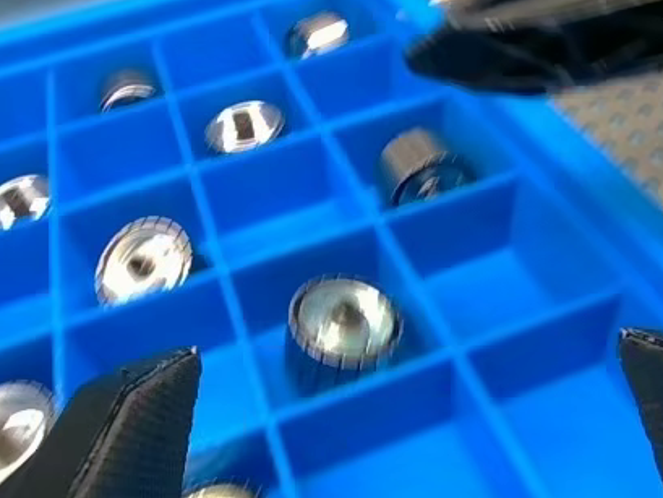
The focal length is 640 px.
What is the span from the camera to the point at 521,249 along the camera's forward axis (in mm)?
223

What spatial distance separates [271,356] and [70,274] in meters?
0.072

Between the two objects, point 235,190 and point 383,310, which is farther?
point 235,190

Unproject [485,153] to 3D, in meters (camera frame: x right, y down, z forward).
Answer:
(0.055, -0.034, 0.230)

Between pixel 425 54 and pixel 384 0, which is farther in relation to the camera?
pixel 384 0

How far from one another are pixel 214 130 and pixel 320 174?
0.159 feet

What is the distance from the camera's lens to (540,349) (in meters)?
0.176

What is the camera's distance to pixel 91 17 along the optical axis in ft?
0.947

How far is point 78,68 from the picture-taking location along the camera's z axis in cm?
28.8

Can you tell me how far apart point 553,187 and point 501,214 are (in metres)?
0.028

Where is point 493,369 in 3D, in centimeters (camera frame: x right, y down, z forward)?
(4.5, 3.4, 17.5)

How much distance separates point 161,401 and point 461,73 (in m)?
0.104

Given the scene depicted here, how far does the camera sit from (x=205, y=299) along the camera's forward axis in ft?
0.660

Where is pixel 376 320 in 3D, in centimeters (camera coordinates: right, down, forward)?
(1.4, 2.2, 19.1)

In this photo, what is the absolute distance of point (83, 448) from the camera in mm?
69

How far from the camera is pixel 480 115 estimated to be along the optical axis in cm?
22.7

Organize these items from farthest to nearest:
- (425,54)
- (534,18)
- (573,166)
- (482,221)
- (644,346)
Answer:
(482,221) → (573,166) → (425,54) → (534,18) → (644,346)

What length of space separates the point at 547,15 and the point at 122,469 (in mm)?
107

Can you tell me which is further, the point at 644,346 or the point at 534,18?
the point at 534,18

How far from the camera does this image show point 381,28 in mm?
288

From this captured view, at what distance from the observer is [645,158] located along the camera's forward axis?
27.6 centimetres

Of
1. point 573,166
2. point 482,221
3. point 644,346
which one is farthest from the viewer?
point 482,221
